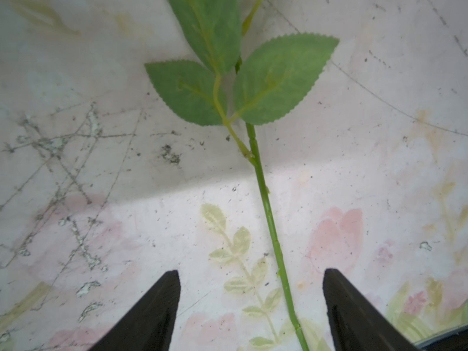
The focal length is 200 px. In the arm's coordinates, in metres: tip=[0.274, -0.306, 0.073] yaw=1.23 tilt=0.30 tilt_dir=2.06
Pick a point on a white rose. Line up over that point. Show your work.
White rose: at (268, 211)
Spot straight below the gripper: (235, 219)
Gap right in the image ~ 0.026 m
Gap up in the image ~ 0.005 m
Image right, in the arm's axes = (cos(yaw), sin(yaw)) = (cos(1.23), sin(1.23)) = (0.334, 0.942)
Image up, in the arm's axes = (-sin(yaw), cos(yaw)) = (-0.942, 0.334)
Move = gap right * image right + gap up * image up = 0.026 * (0.334, 0.942) + 0.005 * (-0.942, 0.334) = (0.004, 0.026) m
Target = tip + move = (0.274, -0.306) + (0.004, 0.026) = (0.278, -0.280) m
Length of the move = sqrt(0.004**2 + 0.026**2) = 0.026 m
Lined up before the move (within 0.02 m)? 0.026 >= 0.02, so no
